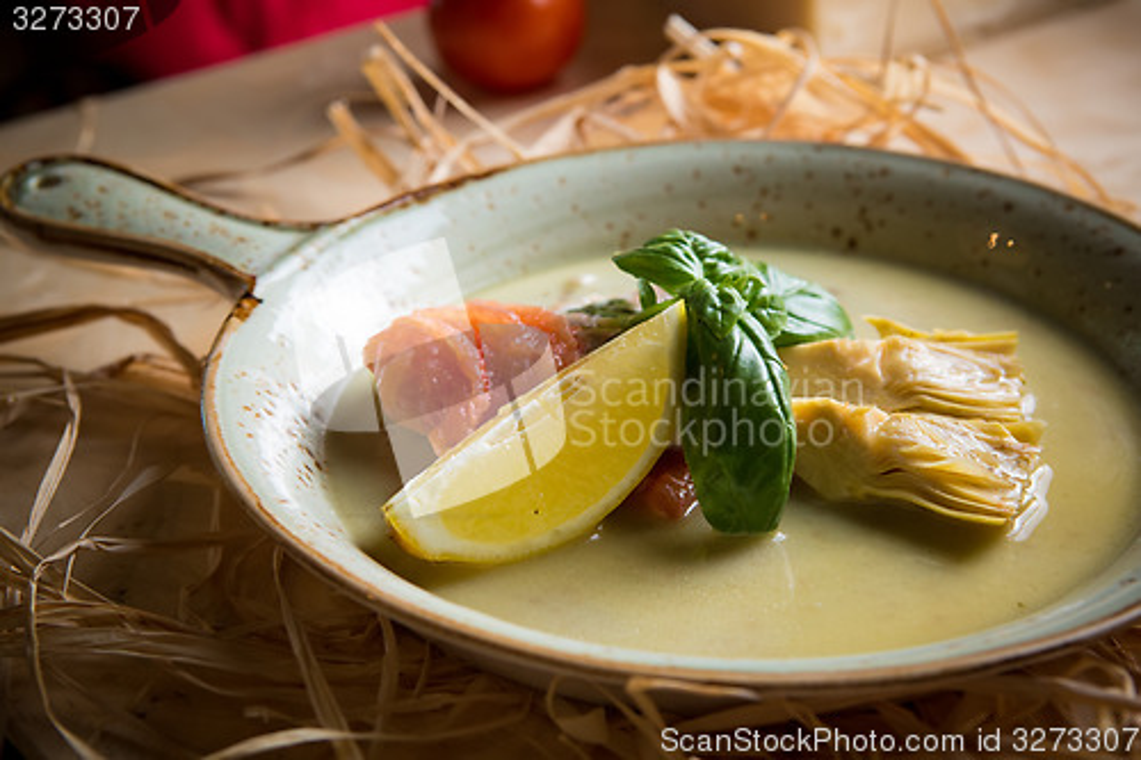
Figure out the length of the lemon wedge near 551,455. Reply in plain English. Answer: It's about 7 centimeters long.
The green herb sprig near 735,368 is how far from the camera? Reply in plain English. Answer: Looks like 34 centimeters.
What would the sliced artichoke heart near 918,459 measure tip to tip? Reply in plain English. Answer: Around 5 centimeters, longest side.
